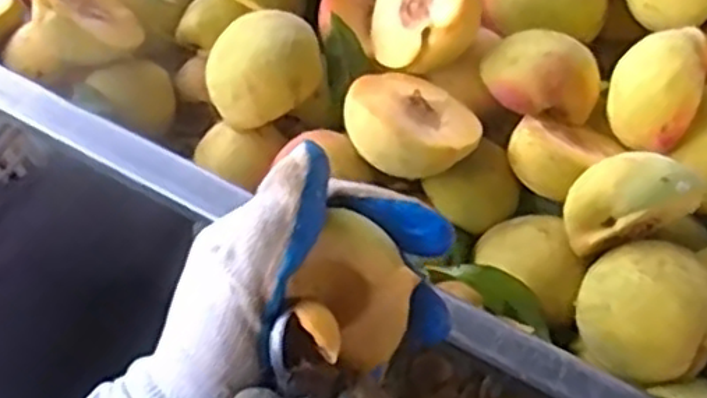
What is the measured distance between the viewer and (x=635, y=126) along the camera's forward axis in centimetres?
41.0

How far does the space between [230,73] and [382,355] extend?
7.18 inches

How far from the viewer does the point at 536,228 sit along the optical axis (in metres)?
0.408

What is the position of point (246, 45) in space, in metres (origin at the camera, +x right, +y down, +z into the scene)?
(-0.056, -0.078, 0.426)

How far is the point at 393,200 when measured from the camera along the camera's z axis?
32.2 centimetres

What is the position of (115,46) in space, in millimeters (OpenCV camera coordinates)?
(-134, -85, 462)

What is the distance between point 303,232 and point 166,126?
21.0 centimetres

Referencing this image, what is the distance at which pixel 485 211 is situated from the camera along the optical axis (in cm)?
42.7

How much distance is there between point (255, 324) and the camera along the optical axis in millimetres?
290

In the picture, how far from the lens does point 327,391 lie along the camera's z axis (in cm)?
29.5

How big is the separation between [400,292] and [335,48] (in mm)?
192

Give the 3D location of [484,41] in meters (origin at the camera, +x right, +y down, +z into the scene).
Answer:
(0.070, -0.084, 0.455)

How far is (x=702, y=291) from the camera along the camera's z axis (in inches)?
13.84

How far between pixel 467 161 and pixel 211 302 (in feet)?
0.587

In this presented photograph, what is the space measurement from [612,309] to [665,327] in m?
0.022

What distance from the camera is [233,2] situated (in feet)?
1.537

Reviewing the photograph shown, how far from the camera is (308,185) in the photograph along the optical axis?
29.8 centimetres

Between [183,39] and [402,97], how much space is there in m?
0.150
